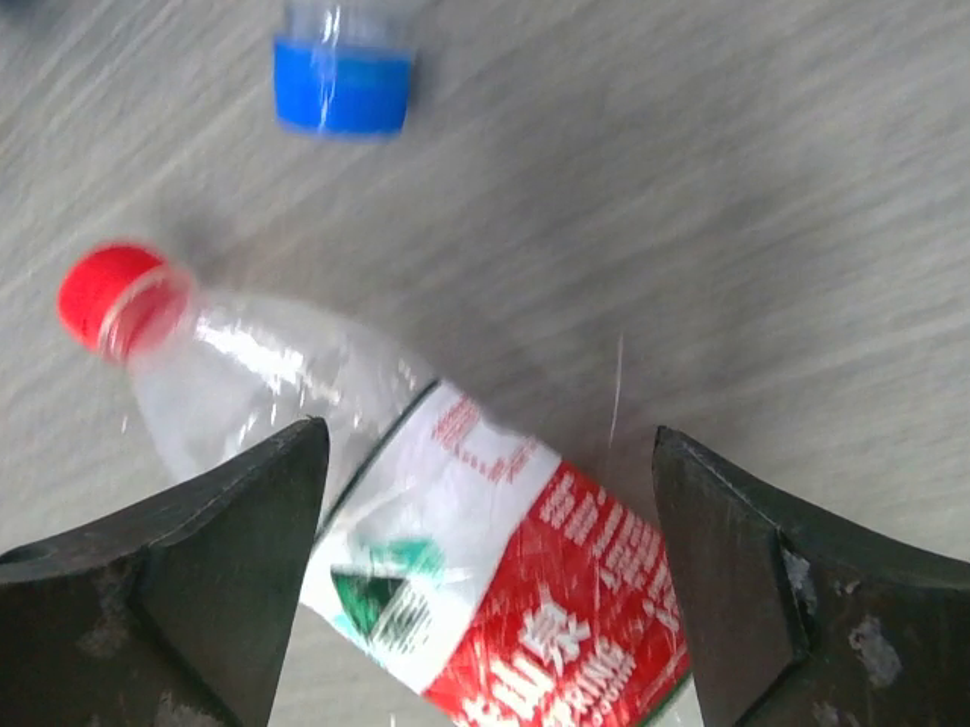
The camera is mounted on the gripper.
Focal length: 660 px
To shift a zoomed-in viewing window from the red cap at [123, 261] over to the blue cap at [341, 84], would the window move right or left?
right

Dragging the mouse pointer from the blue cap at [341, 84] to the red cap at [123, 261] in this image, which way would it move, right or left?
left

